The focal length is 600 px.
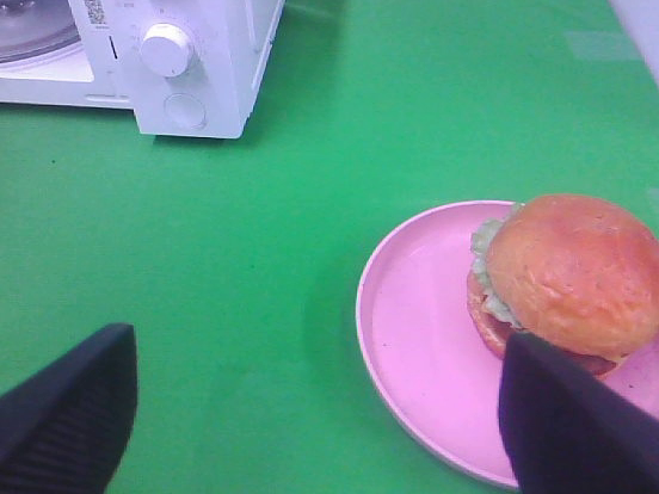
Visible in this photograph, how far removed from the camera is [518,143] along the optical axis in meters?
0.53

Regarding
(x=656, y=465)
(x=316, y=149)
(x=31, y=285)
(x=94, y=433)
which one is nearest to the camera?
(x=656, y=465)

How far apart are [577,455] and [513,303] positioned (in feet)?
0.75

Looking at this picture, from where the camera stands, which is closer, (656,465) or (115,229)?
(656,465)

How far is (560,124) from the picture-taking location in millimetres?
549

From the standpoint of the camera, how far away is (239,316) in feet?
1.38

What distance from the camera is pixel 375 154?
52.5 cm

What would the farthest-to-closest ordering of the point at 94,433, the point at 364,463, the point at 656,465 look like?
1. the point at 364,463
2. the point at 94,433
3. the point at 656,465

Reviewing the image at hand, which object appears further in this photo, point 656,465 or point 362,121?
point 362,121

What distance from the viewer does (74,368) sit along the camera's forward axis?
9.3 cm

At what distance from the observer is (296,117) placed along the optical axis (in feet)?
1.83

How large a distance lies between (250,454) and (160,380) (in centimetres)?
7.8

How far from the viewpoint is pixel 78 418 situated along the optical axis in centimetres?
9.2

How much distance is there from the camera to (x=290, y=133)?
0.54 m

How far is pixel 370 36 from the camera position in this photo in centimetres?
64.5

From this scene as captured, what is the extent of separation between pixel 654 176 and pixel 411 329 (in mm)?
266

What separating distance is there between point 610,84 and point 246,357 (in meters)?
0.45

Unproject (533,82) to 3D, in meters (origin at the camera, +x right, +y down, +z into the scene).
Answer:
(0.202, -0.163, 0.590)

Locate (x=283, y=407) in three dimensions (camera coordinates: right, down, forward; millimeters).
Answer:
(-29, 100, 379)

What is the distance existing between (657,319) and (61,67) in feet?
1.54

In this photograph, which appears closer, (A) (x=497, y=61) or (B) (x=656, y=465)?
(B) (x=656, y=465)

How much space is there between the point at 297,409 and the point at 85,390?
0.30 meters

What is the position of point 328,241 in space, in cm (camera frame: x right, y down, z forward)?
(0.0, -0.4, 46.2)
